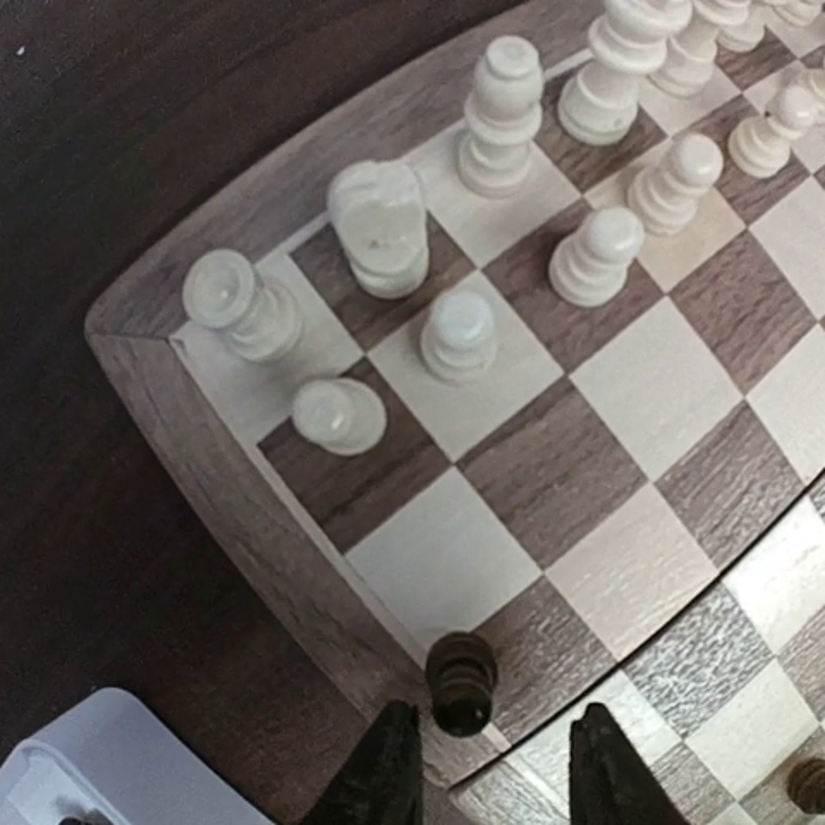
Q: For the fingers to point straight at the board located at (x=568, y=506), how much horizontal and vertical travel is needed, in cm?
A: right by 1 cm and up by 2 cm
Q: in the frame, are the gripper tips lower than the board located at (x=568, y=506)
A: yep
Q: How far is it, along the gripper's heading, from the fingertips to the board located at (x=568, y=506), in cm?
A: 4 cm
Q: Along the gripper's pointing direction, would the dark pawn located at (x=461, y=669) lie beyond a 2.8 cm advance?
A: nope
